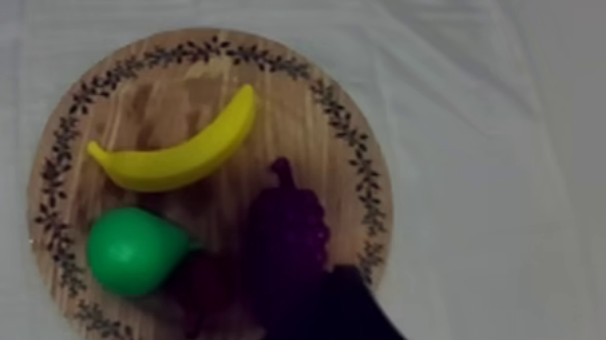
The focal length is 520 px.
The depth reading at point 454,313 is 445 millimeters.
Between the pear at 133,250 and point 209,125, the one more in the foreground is the pear at 133,250.
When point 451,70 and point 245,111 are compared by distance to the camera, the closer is point 245,111.
